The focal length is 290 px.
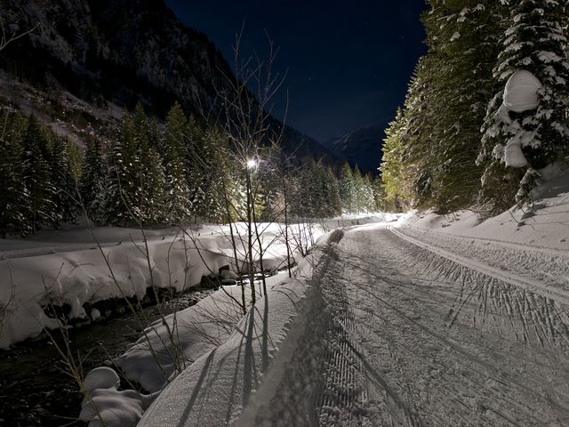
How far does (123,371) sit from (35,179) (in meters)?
30.5

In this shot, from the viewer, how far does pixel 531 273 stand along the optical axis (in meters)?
4.75

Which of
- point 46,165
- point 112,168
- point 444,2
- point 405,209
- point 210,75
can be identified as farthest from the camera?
point 405,209

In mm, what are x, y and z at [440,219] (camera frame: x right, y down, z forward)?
(8080, 299, 15188)

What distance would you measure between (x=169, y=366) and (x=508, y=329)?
209 inches

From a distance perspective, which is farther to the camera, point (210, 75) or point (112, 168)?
point (112, 168)

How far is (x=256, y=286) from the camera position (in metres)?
10.3

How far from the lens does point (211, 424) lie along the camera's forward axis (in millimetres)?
1927

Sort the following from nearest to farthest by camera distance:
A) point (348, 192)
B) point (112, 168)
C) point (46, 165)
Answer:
point (112, 168) < point (46, 165) < point (348, 192)

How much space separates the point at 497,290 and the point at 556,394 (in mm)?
2454

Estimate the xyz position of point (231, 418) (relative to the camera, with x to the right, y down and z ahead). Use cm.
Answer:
(-35, 136, 195)

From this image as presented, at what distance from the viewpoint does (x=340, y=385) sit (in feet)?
8.25

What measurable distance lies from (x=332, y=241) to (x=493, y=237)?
286 inches

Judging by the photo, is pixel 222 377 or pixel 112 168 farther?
pixel 112 168

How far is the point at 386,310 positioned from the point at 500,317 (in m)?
1.31

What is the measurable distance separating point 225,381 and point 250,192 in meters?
2.44

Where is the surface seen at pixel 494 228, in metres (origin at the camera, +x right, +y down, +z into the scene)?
(5.97, 0.42, 8.33)

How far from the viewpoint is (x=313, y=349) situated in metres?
3.09

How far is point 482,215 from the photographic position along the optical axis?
10.6 m

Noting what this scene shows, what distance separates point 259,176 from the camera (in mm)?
4832

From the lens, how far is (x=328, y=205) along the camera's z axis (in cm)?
5912

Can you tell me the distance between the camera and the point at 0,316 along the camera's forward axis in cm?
361

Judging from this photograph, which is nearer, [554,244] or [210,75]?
[210,75]
